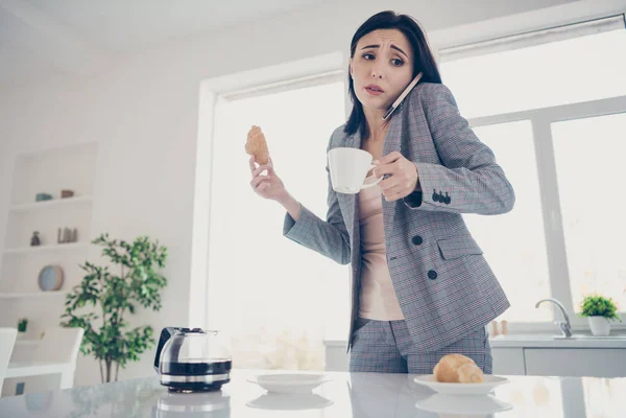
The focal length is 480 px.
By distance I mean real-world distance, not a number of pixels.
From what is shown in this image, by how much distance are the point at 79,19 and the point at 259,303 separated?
2577 millimetres

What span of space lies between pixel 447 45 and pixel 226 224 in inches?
83.0

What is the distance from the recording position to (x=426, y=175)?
3.06ft

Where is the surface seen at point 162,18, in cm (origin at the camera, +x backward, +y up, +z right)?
(-370, 145, -115)

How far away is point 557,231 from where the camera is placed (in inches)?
111

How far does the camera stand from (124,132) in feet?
13.2

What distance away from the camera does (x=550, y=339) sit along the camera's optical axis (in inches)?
94.1

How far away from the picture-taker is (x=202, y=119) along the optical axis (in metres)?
3.81

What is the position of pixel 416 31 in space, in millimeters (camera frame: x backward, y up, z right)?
(-1285, 469, 275)

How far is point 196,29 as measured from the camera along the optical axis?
3834mm

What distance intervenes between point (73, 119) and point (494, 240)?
12.0ft

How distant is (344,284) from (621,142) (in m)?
1.86

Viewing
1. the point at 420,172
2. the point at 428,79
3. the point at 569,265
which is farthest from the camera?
the point at 569,265

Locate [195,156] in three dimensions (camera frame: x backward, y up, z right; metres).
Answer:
(-3.67, 0.40, -0.89)

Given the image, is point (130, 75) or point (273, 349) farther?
point (130, 75)

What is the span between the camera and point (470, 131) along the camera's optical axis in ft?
3.63

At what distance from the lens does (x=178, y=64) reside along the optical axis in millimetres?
3932

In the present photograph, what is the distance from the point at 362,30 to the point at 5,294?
4155mm

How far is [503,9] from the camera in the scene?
2.96 meters

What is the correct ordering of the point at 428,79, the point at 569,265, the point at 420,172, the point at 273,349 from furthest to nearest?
the point at 273,349
the point at 569,265
the point at 428,79
the point at 420,172

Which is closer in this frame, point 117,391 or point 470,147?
point 117,391

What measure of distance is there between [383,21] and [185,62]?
295 cm

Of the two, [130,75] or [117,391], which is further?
[130,75]
